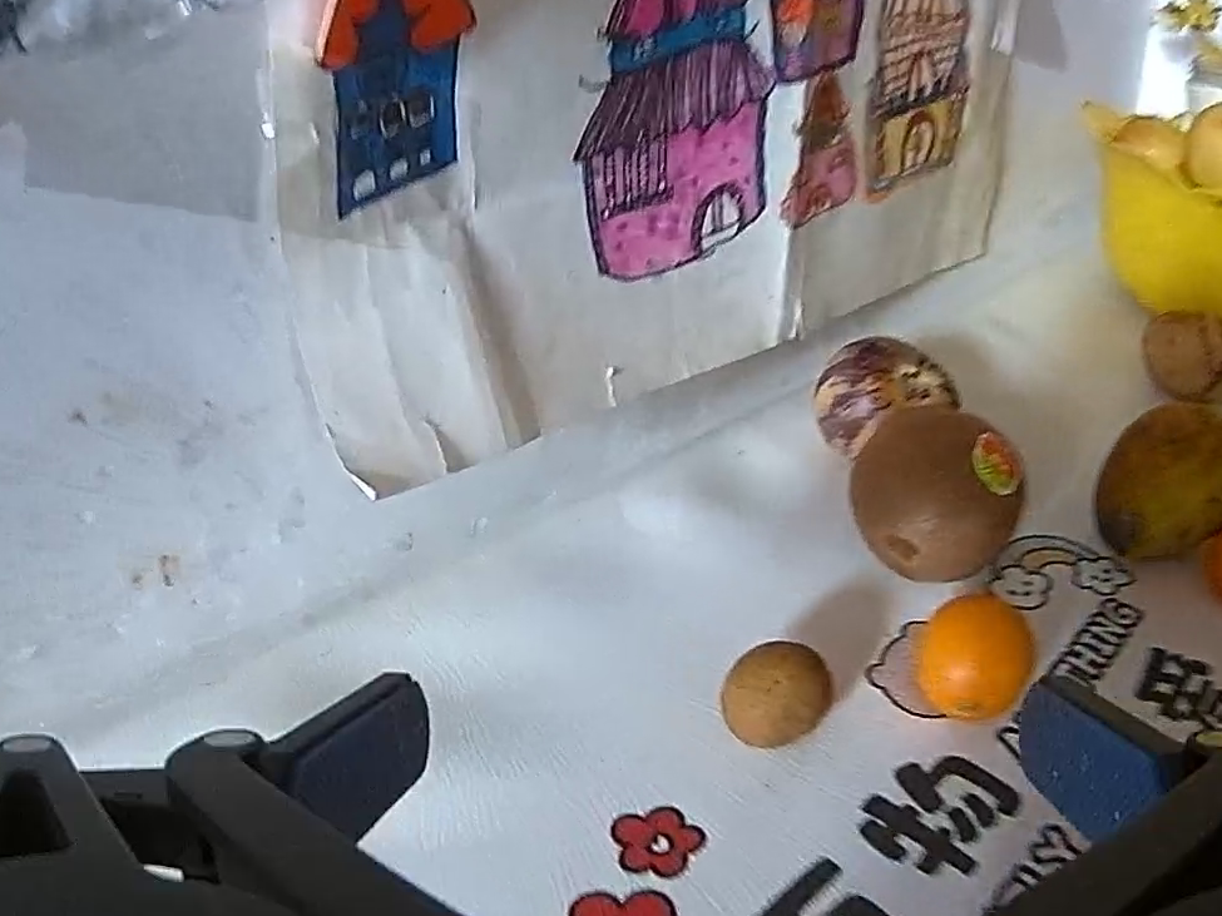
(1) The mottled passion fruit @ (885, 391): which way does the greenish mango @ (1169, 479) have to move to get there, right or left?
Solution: Left
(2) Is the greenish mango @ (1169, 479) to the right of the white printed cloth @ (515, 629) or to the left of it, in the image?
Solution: Right
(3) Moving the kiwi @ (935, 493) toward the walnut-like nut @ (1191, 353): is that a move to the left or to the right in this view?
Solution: Right
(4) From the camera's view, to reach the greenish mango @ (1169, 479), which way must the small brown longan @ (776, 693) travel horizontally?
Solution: Right
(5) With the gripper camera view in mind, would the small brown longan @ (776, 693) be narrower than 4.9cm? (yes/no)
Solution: Yes
